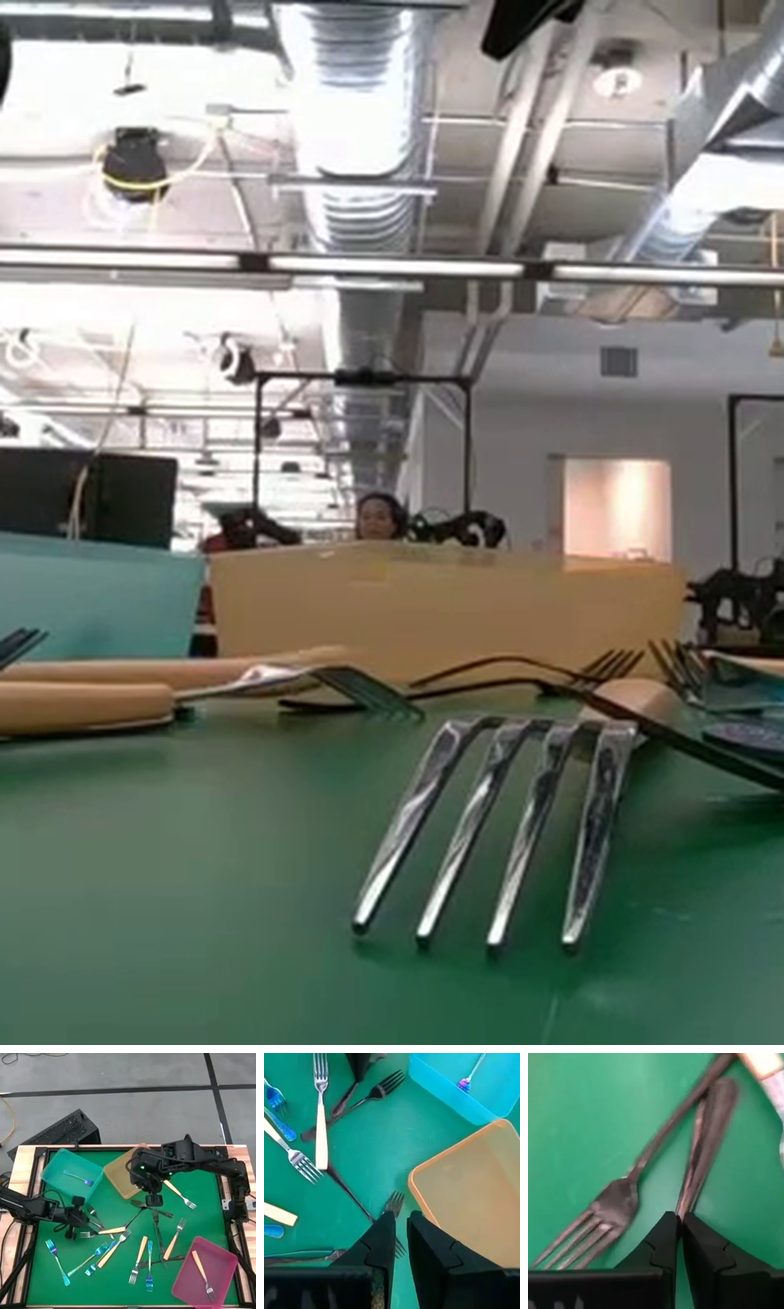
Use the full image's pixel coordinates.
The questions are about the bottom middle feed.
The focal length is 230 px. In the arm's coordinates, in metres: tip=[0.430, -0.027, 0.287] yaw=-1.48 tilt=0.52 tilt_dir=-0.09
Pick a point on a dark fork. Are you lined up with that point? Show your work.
Dark fork: at (393, 1204)
Going straight down, the gripper lands at: (365, 1218)
Gap right in the image ~ 0.047 m
Gap up in the image ~ 0.024 m
Image right, in the arm's axes = (cos(yaw), sin(yaw)) = (cos(-1.48), sin(-1.48)) = (0.091, -0.996)
Image up, in the arm's axes = (-sin(yaw), cos(yaw)) = (0.996, 0.091)
Move = gap right * image right + gap up * image up = 0.047 * (0.091, -0.996) + 0.024 * (0.996, 0.091) = (0.028, -0.045) m
New position = tip + move = (0.430, -0.027) + (0.028, -0.045) = (0.458, -0.072) m
Length of the move = sqrt(0.028**2 + (-0.045)**2) = 0.053 m
Lined up (within 0.02 m)? 0.053 >= 0.02, so no
